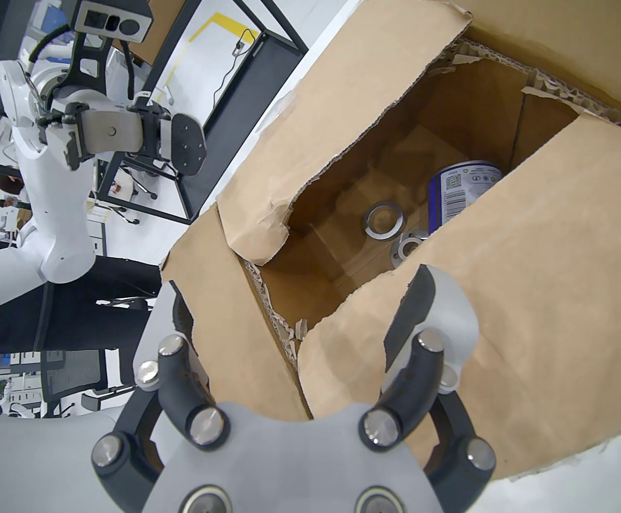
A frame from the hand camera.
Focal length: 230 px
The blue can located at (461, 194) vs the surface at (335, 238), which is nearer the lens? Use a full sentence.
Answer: When the blue can located at (461, 194) and the surface at (335, 238) are compared by distance to the camera, the closer is the blue can located at (461, 194).
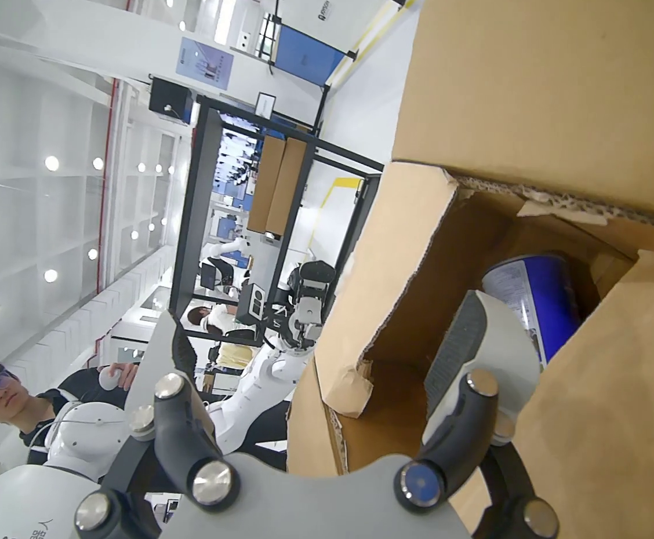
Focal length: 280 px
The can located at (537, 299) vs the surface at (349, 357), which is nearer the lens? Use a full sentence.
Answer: When the can located at (537, 299) and the surface at (349, 357) are compared by distance to the camera, the closer is the can located at (537, 299).
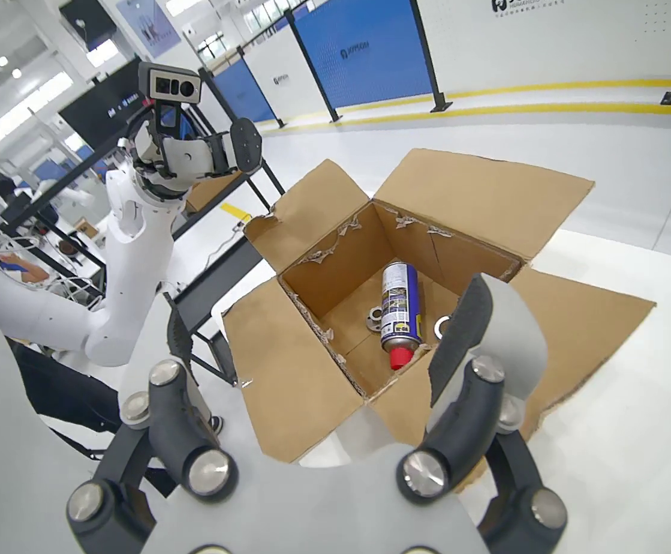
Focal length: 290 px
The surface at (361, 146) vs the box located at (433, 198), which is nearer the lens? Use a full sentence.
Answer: When the surface at (361, 146) and the box located at (433, 198) are compared by distance to the camera, the closer is the box located at (433, 198).
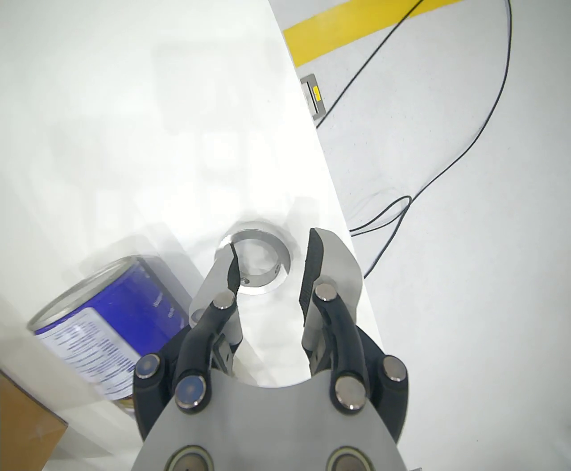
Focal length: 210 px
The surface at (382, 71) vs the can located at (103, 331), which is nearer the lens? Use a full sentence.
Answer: When the surface at (382, 71) and the can located at (103, 331) are compared by distance to the camera, the closer is the can located at (103, 331).
